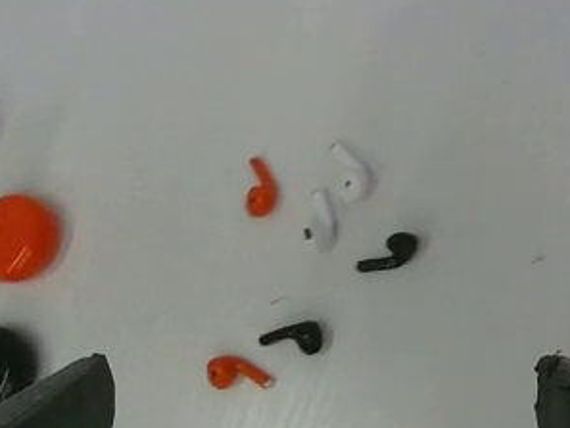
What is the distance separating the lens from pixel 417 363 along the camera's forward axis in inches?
13.29

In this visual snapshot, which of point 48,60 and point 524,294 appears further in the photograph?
point 48,60

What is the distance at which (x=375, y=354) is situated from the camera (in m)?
0.345

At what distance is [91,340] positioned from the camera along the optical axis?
0.395 metres

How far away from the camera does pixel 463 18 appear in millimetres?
379

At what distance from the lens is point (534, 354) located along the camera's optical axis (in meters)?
0.322

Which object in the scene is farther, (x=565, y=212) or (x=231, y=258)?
(x=231, y=258)

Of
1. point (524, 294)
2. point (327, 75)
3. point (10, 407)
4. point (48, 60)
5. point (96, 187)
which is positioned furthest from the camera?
point (48, 60)

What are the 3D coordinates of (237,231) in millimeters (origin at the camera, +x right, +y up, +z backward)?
(-24, -9, -385)

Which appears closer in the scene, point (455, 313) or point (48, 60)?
point (455, 313)

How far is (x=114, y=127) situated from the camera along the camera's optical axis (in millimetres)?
427

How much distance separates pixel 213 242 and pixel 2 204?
4.75 inches

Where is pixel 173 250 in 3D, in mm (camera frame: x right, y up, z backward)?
(-57, -20, -394)

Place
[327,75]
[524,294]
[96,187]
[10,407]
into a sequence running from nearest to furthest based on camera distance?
[10,407] < [524,294] < [327,75] < [96,187]

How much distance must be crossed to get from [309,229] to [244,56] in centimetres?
10.6

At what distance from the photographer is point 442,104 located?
369 mm

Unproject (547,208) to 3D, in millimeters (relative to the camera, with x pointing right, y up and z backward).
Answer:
(121, 3, -338)

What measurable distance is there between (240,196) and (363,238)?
0.070 m

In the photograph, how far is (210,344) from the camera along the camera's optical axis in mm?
373

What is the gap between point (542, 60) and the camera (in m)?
0.359

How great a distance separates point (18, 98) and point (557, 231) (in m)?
0.313

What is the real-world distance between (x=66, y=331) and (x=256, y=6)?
0.202 meters

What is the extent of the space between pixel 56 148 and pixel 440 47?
0.719ft
